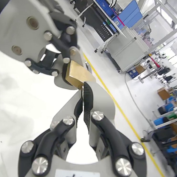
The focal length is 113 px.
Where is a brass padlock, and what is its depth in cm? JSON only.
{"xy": [78, 76], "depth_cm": 14.3}
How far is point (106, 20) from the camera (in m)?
2.820
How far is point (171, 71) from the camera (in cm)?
614.9
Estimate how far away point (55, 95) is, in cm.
37.9
